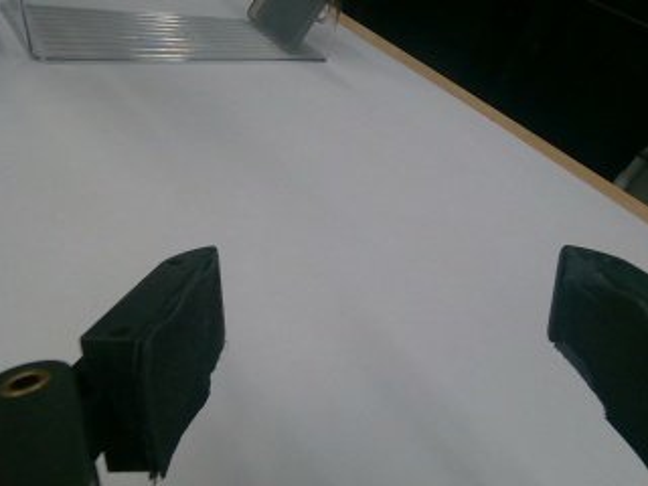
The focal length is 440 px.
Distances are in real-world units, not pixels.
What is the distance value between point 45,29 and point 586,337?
1.287 feet

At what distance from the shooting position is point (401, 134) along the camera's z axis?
36.3 cm

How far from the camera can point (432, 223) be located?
27.9 centimetres

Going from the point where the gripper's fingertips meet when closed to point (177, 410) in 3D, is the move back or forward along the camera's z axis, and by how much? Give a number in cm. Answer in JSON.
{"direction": "back", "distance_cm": 3.6}

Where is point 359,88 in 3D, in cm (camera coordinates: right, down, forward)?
(3.4, -14.5, 41.1)

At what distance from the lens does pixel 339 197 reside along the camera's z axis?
27.3 cm

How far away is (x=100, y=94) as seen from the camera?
0.943 feet

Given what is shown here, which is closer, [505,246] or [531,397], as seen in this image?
[531,397]

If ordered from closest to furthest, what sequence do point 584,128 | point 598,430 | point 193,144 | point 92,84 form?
point 598,430
point 193,144
point 92,84
point 584,128

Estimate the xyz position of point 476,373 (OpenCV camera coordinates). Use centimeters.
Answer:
(7.1, 6.0, 19.9)

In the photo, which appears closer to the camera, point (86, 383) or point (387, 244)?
point (86, 383)

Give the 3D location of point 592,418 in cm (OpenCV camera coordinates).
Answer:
(12.5, 8.1, 19.7)

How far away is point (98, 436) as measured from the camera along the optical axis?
6.7 cm

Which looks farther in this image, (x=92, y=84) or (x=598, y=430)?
(x=92, y=84)

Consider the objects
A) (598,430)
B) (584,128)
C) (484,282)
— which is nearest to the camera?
(598,430)

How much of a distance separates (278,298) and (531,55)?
154.8cm

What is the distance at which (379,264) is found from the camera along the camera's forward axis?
0.236m

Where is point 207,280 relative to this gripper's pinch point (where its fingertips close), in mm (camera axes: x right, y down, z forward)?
(-38, 1, -24)

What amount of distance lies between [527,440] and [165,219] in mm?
192

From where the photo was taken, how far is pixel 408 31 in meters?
1.559

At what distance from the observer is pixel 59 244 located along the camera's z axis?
193 mm

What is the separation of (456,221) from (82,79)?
0.860ft

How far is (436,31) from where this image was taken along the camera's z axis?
1.500 meters

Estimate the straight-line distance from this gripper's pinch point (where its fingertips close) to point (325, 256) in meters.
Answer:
0.120

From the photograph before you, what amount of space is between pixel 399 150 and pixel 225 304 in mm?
205

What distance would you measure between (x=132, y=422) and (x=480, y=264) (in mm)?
229

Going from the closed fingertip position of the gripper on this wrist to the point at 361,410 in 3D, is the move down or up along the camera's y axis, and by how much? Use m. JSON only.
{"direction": "down", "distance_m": 0.059}
